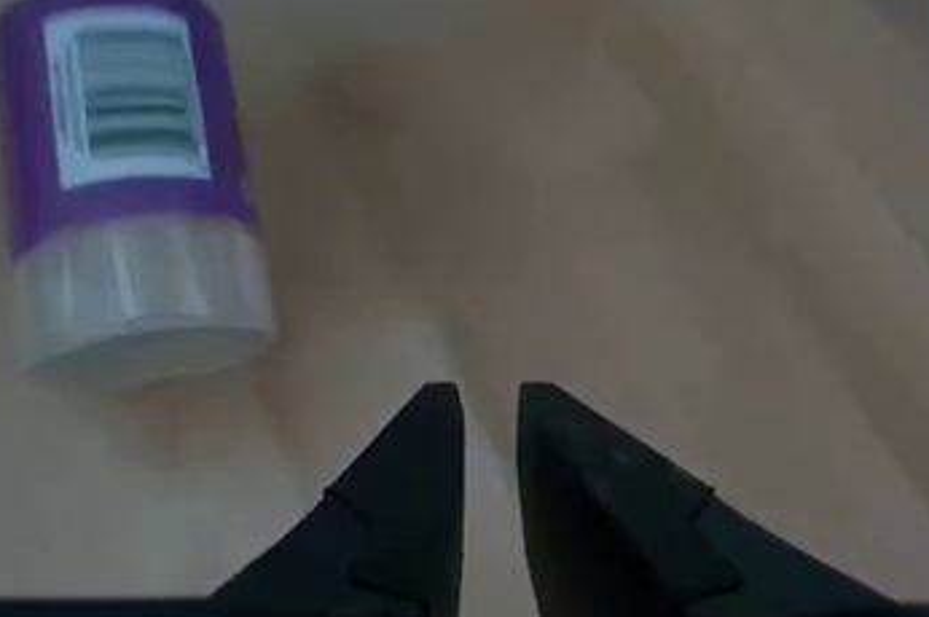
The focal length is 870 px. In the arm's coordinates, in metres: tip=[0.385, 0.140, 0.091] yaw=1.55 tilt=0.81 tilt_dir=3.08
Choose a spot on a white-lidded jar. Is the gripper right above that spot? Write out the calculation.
White-lidded jar: at (140, 266)
Going straight down, the gripper lands at: (440, 536)
Gap right in the picture: about -0.057 m
Gap up in the picture: about 0.037 m
Picture right, in the arm's axes = (cos(yaw), sin(yaw)) = (cos(1.55), sin(1.55)) = (0.021, 1.000)
Picture up, in the arm's axes = (-sin(yaw), cos(yaw)) = (-1.000, 0.021)
Move = gap right * picture right + gap up * picture up = -0.057 * (0.021, 1.000) + 0.037 * (-1.000, 0.021) = (-0.038, -0.056) m
New position = tip + move = (0.385, 0.140) + (-0.038, -0.056) = (0.347, 0.084) m
Length of the move = sqrt((-0.038)^2 + (-0.056)^2) = 0.068 m
Lined up (within 0.02 m)? 0.068 >= 0.02, so no
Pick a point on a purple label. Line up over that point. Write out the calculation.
Purple label: at (122, 151)
Going straight down, the gripper lands at: (440, 536)
Gap right in the picture: about -0.061 m
Gap up in the picture: about 0.058 m
Picture right, in the arm's axes = (cos(yaw), sin(yaw)) = (cos(1.55), sin(1.55)) = (0.021, 1.000)
Picture up, in the arm's axes = (-sin(yaw), cos(yaw)) = (-1.000, 0.021)
Move = gap right * picture right + gap up * picture up = -0.061 * (0.021, 1.000) + 0.058 * (-1.000, 0.021) = (-0.059, -0.060) m
New position = tip + move = (0.385, 0.140) + (-0.059, -0.060) = (0.326, 0.080) m
Length of the move = sqrt((-0.059)^2 + (-0.060)^2) = 0.084 m
Lined up before moving (within 0.02 m)? 0.084 >= 0.02, so no
